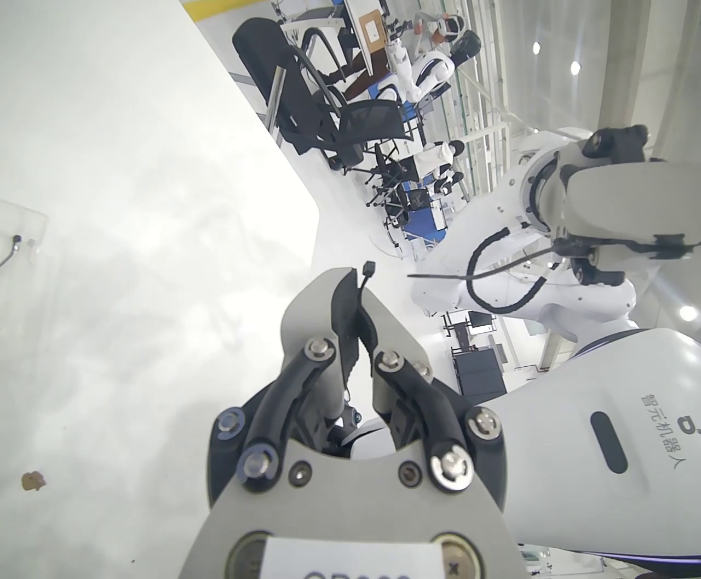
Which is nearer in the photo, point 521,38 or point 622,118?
point 622,118

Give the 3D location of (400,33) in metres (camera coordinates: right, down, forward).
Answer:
(0.310, -1.862, 1.798)

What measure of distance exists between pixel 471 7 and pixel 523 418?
6.684 metres

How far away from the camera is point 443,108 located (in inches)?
209.29

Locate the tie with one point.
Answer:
(369, 267)

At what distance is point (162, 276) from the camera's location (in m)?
0.255

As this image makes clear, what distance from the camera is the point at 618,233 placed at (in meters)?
0.094

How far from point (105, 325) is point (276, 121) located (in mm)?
947

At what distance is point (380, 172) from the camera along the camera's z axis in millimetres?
3980

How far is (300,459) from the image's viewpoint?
63 millimetres

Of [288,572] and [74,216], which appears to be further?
[74,216]

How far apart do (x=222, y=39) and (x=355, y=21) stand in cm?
83.2

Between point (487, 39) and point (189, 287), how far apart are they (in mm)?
6740

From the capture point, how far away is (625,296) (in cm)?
38.5

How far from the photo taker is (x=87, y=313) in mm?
193

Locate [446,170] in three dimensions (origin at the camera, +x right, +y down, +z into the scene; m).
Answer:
(1.588, -2.103, 4.592)

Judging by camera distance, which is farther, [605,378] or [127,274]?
[605,378]

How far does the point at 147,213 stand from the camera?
256 millimetres
